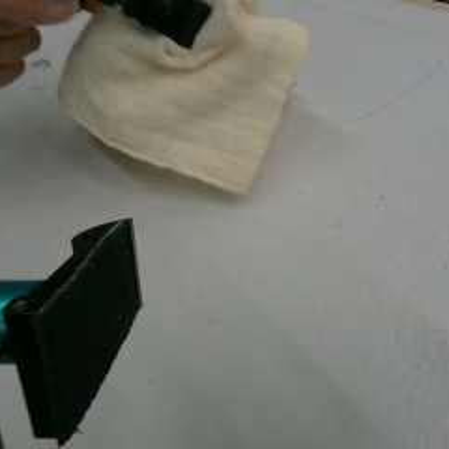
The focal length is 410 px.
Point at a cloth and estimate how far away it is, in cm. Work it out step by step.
Location: (182, 105)
Endpoints: (82, 33), (280, 113)
Apparent size = √((280 - 82)² + (113 - 33)²) = 214 px
Actual size ≈ 11.6 cm
Depth = focal length × actual size / apparent size = 410 × 11.6 / 214 = 22.2 cm
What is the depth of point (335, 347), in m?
0.160
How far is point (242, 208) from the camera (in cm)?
22.0
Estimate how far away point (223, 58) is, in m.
0.218
